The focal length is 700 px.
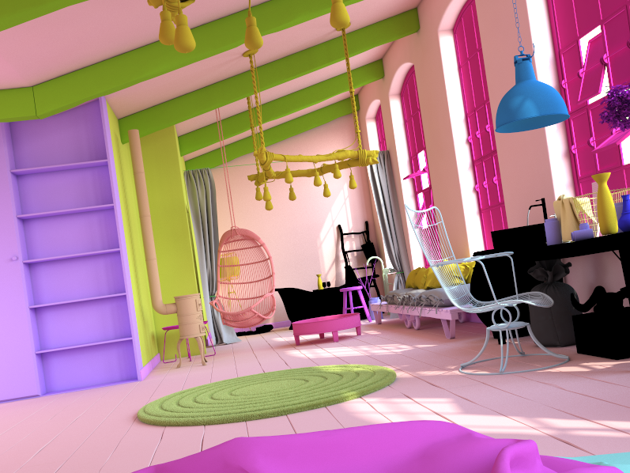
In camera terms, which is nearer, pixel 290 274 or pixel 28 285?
pixel 28 285

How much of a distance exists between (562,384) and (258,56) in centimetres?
588

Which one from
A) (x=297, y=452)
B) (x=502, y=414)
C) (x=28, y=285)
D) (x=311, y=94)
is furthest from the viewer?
(x=311, y=94)

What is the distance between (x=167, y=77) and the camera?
7.94 meters

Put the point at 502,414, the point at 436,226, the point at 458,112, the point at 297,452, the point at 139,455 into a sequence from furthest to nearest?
1. the point at 436,226
2. the point at 458,112
3. the point at 139,455
4. the point at 502,414
5. the point at 297,452

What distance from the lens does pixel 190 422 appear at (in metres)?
4.33

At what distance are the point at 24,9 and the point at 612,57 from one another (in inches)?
169

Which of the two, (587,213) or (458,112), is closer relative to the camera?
(587,213)

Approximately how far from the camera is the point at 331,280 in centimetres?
1313

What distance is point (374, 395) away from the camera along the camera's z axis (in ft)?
14.7

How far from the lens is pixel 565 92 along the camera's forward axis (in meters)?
6.23

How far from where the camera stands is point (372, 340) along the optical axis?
8063 millimetres

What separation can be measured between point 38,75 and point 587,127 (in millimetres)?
4852

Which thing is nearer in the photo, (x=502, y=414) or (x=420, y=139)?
(x=502, y=414)

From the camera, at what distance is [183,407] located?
15.9 ft

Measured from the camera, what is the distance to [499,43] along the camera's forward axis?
6973mm

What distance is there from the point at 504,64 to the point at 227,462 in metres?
6.29

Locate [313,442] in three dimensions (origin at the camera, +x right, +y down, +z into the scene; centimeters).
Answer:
(0, 42, 141)

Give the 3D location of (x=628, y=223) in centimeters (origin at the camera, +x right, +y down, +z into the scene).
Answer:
(186, -8, 414)

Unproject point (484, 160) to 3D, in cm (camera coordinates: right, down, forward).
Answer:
(199, -88, 825)

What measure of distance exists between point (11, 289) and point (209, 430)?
3.98 m

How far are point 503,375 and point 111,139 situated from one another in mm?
5148

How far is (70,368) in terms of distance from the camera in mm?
7423
